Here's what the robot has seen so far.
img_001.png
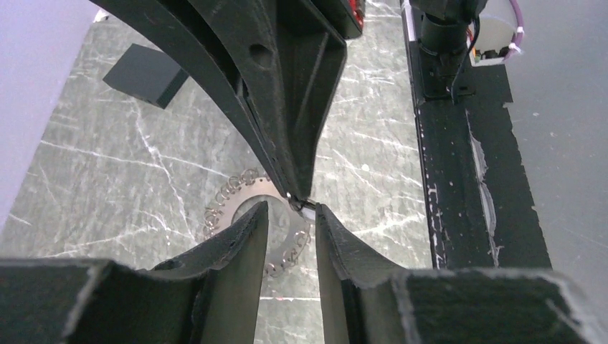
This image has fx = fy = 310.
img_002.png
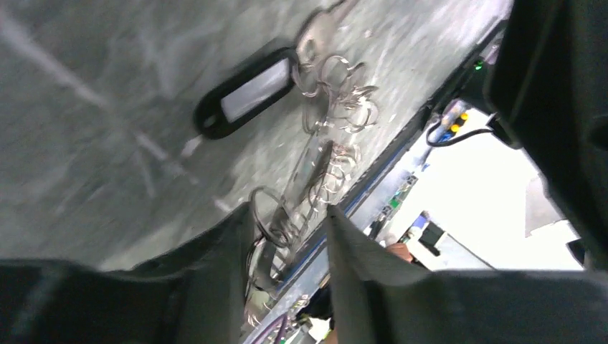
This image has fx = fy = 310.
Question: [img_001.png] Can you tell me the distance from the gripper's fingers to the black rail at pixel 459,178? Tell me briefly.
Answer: Looks like 317 mm.

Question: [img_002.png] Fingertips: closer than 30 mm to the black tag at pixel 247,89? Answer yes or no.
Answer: no

